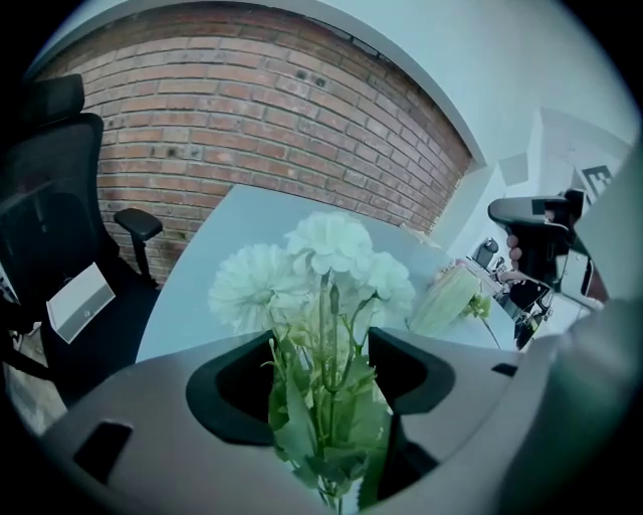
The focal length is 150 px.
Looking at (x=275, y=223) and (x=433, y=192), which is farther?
(x=433, y=192)

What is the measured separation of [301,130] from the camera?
1.478ft

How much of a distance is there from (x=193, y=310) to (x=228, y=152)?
549 mm

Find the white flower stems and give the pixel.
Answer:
(324, 412)

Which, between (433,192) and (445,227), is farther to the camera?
(445,227)

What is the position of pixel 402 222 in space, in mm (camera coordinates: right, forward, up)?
(484, 861, 198)

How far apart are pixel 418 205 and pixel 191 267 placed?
3.424ft

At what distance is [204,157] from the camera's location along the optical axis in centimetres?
39.8

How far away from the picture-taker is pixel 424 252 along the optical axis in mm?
609

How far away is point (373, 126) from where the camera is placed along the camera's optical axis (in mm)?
493

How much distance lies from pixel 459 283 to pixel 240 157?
669 mm

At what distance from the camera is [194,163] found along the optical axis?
39.6cm

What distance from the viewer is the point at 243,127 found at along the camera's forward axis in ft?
1.270

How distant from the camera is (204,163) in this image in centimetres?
41.0

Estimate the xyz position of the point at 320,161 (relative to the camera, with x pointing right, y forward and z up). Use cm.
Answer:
(-1.0, 53.9, 36.6)

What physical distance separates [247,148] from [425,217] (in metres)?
1.062

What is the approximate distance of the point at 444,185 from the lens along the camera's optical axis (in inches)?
30.47

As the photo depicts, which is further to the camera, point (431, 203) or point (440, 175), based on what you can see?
point (431, 203)
